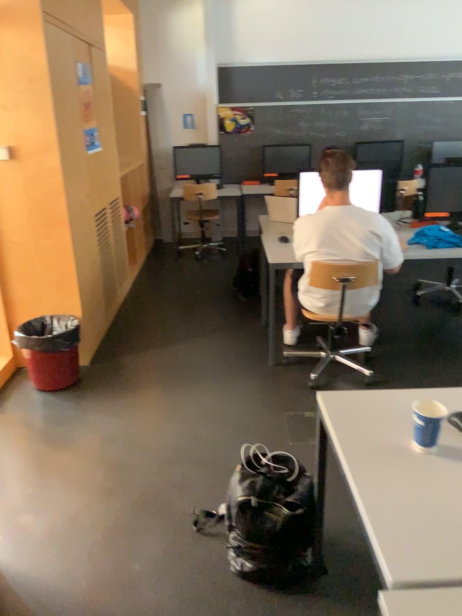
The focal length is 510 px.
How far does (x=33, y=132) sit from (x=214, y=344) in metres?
1.79

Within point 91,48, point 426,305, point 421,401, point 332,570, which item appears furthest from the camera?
point 426,305

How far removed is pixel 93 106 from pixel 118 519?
2.89 meters

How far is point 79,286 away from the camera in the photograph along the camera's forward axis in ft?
10.8

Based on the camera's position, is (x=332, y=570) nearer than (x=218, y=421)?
Yes

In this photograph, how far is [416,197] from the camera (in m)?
3.74

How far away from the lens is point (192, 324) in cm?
402

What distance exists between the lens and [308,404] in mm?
2922

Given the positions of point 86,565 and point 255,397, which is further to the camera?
point 255,397

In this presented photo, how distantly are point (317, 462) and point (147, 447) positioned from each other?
1024 millimetres

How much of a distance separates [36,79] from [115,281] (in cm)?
188

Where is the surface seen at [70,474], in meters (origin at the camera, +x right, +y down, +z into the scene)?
(-0.74, 0.80, 2.37)

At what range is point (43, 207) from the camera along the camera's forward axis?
3.11 metres

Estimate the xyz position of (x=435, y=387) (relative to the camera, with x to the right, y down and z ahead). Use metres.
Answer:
(1.11, 0.47, 2.78)

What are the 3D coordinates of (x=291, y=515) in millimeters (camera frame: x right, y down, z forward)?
(208, 728, 1746)

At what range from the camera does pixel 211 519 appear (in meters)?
2.02

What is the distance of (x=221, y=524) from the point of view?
2.01m

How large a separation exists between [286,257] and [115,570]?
6.18ft

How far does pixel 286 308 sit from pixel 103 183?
1.76 meters

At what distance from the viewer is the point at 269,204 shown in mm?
4043

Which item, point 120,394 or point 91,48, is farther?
point 91,48

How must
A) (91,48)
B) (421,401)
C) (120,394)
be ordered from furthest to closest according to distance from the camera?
(91,48), (120,394), (421,401)

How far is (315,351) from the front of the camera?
133 inches
